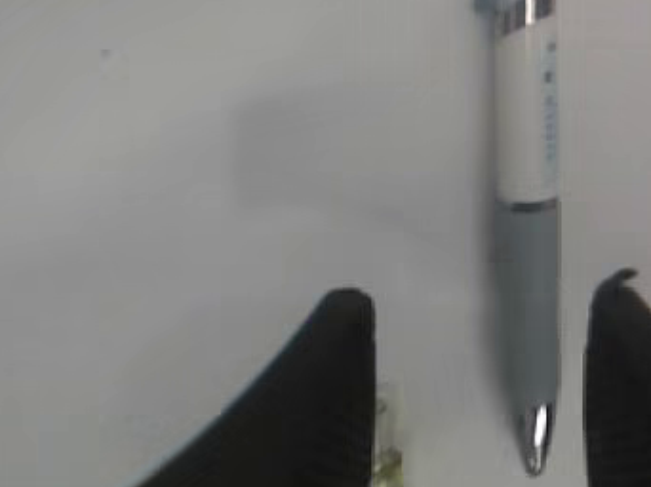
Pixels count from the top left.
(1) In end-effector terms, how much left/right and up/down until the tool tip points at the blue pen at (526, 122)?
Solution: right 8 millimetres, up 9 millimetres
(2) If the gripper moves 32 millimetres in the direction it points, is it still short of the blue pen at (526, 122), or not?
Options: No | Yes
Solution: Yes
